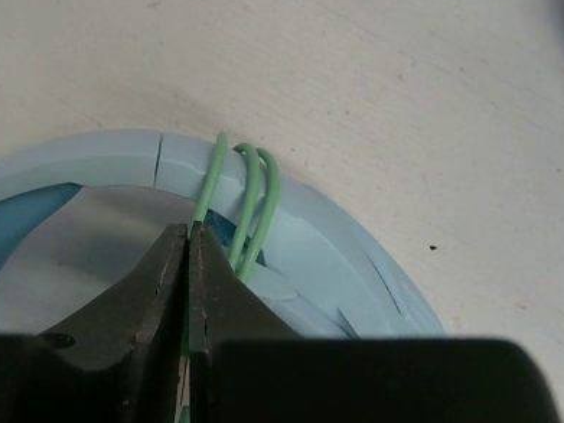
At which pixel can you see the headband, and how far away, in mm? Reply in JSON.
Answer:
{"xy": [97, 158], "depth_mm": 153}

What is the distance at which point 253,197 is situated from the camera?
158 mm

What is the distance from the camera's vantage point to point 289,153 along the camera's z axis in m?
0.251

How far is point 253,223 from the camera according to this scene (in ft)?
0.528

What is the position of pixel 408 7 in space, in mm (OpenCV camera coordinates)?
(59, -96, 269)

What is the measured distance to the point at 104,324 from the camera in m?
0.082

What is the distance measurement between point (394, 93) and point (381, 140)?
23mm

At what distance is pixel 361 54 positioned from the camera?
262mm

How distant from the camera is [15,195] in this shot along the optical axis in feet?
0.493

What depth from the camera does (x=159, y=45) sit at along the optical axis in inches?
9.31

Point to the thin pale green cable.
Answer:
[253, 176]

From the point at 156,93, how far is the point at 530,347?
0.682 ft

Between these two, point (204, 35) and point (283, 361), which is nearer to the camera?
point (283, 361)

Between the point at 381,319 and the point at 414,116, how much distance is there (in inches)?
5.04

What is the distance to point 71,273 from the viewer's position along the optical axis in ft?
0.737

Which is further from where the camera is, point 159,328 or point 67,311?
point 67,311

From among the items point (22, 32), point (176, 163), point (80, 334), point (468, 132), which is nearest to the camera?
point (80, 334)

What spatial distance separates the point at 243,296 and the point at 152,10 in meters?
0.179

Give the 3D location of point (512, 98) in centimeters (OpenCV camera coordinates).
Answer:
(11.0, -5.4, 28.3)
